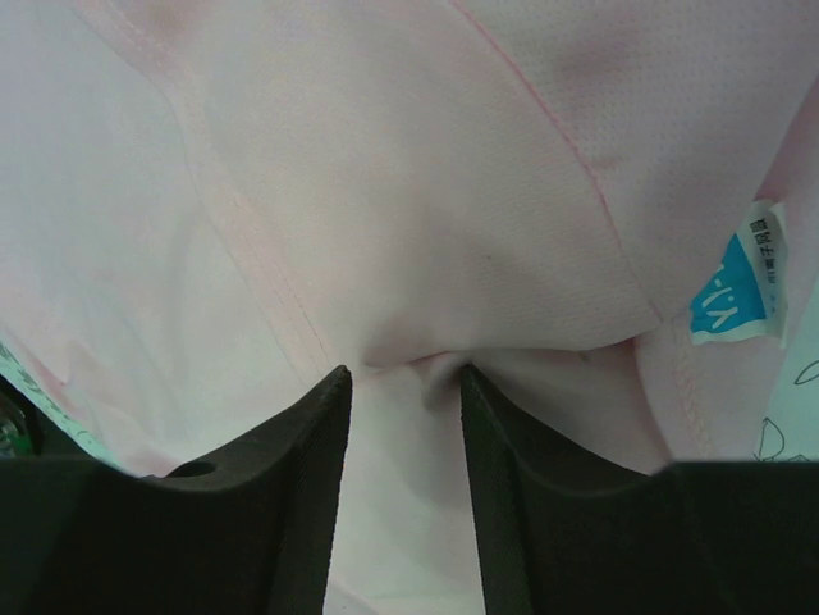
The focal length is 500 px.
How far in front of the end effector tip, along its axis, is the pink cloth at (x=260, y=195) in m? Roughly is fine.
I'd say 0.06 m.

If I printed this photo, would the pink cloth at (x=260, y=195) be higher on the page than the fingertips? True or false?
True.

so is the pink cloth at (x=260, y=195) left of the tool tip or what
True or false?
true

